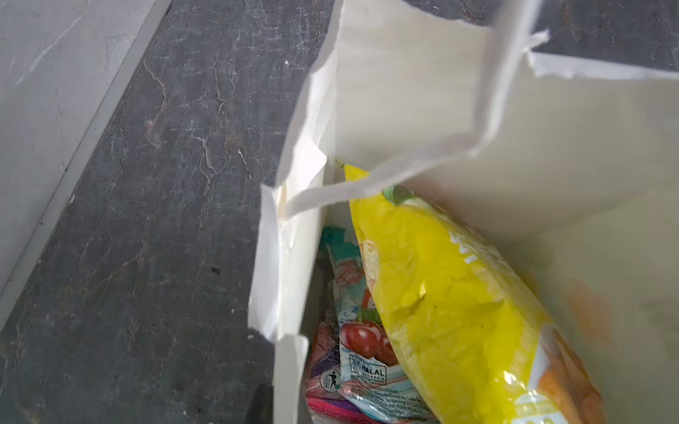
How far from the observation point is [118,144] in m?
0.338

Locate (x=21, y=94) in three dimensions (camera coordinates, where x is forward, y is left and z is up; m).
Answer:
(0.271, 0.287, 0.100)

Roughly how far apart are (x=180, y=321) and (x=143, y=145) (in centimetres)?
17.6

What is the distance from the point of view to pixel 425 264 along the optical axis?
0.506ft

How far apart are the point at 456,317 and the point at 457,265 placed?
0.064 feet

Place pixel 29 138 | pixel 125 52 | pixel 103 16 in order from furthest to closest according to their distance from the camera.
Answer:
pixel 125 52 → pixel 103 16 → pixel 29 138

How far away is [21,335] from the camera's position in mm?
282

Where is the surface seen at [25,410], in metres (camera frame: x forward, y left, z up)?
(0.269, 0.278, -0.165)

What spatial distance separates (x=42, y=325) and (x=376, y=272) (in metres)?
0.327

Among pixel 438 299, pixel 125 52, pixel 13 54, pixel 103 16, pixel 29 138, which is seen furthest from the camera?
pixel 125 52

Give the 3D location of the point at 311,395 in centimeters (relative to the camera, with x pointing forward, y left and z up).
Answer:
(18.7, 1.6, -9.0)

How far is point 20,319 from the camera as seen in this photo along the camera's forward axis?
0.937 feet

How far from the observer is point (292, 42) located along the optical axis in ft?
1.269

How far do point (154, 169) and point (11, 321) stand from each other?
0.189 m

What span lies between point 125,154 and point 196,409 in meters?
0.244

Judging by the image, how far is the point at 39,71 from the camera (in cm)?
28.1

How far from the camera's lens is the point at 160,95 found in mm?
357

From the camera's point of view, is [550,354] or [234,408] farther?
[234,408]

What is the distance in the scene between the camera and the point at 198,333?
0.986ft

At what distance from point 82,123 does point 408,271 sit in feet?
1.243

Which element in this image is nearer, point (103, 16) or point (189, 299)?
point (189, 299)

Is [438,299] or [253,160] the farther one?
[253,160]

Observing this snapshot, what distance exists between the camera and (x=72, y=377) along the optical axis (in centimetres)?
28.0
